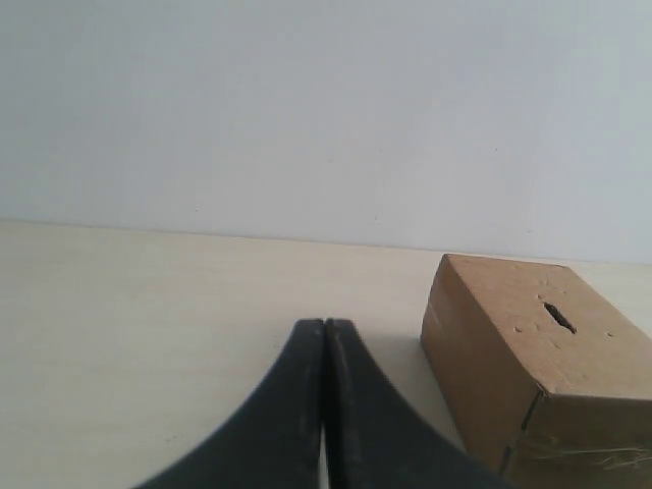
Who is nearer to the camera, pixel 564,237 or pixel 214,117?
pixel 214,117
depth of pixel 204,80
Measure in inches.
23.8
How far off is pixel 245,130 from whoever took this picture? Measure in inches.
25.2
Report the point-to-point distance between pixel 564,237 and pixel 89,311. Measure in inches.
26.6
Report the depth value at pixel 396,74. Measure in inches.
25.0
Guess how far pixel 89,311 is from the lens. Measure in inches.
19.4
